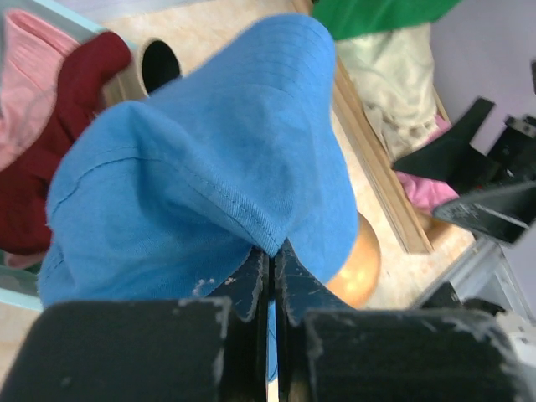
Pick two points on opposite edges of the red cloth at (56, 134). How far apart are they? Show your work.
True size ~ 24.4 cm
Edges: (6, 251), (102, 32)
Size in the image = sqrt((102 - 6)**2 + (251 - 32)**2) = 239 px
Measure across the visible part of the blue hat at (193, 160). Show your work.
True size ~ 13.9 cm
Edges: (55, 176), (338, 145)
Size in the image = sqrt((338 - 55)**2 + (176 - 145)**2) = 285 px
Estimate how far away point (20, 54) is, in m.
0.360
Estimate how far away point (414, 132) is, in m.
0.659
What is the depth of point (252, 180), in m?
0.128
